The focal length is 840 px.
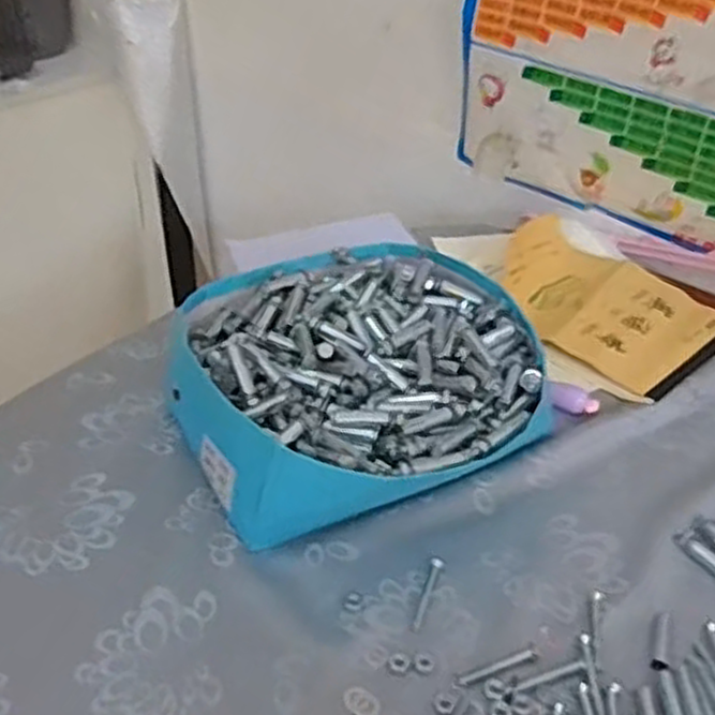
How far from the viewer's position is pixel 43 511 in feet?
2.071

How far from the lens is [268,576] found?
0.591 m

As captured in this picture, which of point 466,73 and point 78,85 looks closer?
point 466,73

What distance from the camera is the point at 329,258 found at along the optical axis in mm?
783

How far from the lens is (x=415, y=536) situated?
62.0 cm

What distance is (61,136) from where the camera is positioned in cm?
130.6

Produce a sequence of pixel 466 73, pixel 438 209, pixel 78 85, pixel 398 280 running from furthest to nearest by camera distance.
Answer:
pixel 78 85, pixel 438 209, pixel 466 73, pixel 398 280

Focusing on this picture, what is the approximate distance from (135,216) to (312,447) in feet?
3.119

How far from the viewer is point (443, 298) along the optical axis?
2.392ft

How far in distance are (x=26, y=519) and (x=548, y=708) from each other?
38.6 centimetres

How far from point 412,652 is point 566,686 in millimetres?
97

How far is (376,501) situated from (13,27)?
3.443ft

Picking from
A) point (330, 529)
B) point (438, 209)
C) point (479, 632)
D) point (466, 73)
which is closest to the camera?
point (479, 632)

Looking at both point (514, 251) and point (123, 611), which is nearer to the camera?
point (123, 611)

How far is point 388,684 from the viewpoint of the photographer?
1.734 ft

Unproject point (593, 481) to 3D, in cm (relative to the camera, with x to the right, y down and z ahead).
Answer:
(18.6, 9.8, 66.9)

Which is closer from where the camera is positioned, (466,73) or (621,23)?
(621,23)

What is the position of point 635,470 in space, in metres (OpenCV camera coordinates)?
(0.223, 0.090, 0.681)

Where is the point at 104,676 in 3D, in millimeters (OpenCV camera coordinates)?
(-156, 197, 525)

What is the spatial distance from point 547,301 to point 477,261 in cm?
9.0

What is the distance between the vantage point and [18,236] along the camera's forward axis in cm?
131.7

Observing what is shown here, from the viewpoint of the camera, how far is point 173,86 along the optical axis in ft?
4.363

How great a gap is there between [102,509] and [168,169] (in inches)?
34.86
